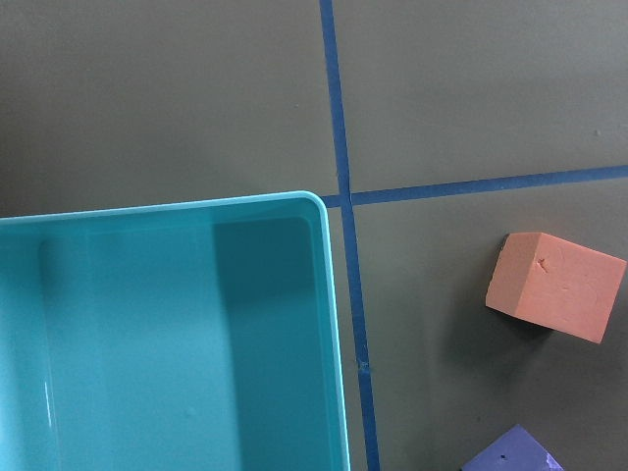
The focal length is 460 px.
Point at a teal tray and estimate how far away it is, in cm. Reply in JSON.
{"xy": [148, 335], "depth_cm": 36.5}
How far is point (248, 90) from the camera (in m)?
0.365
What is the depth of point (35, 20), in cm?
36.4
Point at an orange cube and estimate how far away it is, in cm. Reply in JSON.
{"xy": [554, 285], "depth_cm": 31.1}
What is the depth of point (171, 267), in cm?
36.5
